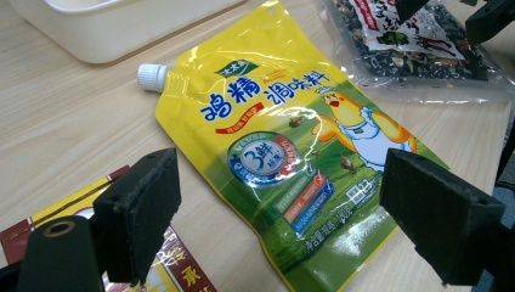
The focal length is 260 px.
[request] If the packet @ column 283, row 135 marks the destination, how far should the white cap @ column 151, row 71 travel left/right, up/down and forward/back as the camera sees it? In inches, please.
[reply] 3.8 right, 1.9 down, 1.1 back
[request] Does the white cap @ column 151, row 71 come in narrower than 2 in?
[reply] Yes.
